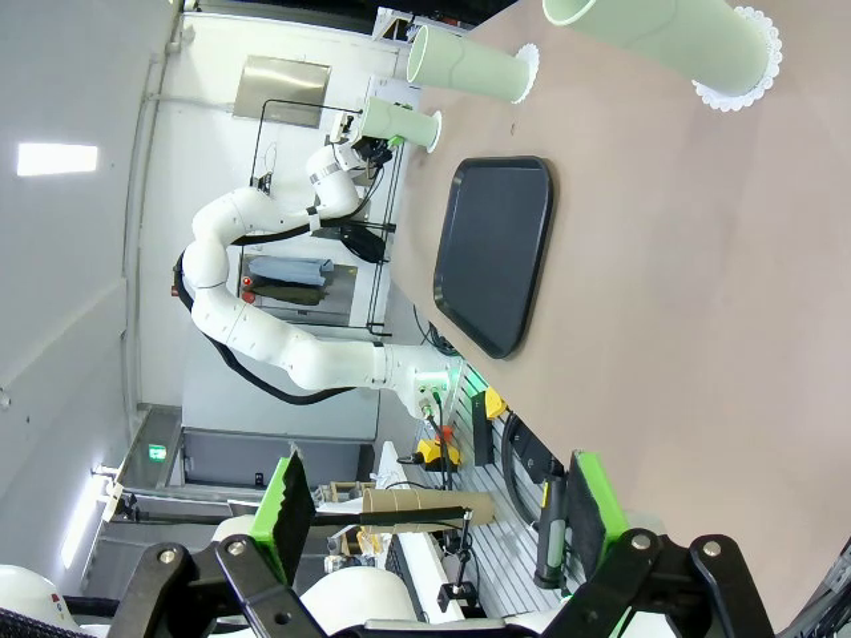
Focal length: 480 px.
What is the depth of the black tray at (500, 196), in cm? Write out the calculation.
Actual size ≈ 26.3 cm
Edge pixels: (472, 338), (510, 158)
Size in pixels = sqrt((510 - 472)^2 + (338 - 158)^2) = 184 px
Depth = focal length * actual size / size in pixels = 480 * 26.3 / 184 = 68.6 cm
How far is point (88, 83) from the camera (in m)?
2.18
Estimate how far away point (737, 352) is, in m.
0.29
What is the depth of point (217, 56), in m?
3.53
